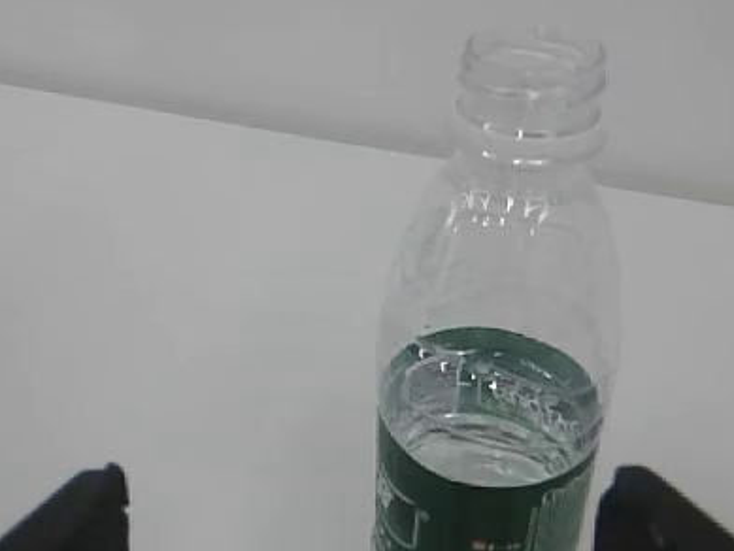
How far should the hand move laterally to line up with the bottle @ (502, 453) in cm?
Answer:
right by 3.5
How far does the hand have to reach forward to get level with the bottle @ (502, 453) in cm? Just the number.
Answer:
8.1
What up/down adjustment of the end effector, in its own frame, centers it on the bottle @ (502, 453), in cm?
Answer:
down by 4.7
